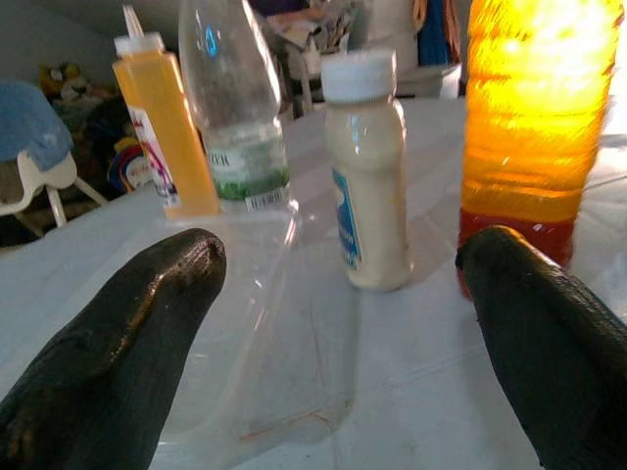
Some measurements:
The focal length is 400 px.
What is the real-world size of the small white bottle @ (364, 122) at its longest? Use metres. 0.136 metres
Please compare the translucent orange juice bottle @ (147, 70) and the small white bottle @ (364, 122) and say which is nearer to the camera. the small white bottle
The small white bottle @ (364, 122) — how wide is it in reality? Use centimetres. 4.0 centimetres
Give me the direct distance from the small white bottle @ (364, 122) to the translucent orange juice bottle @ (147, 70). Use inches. 8.5 inches
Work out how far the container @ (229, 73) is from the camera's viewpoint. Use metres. 0.262 metres
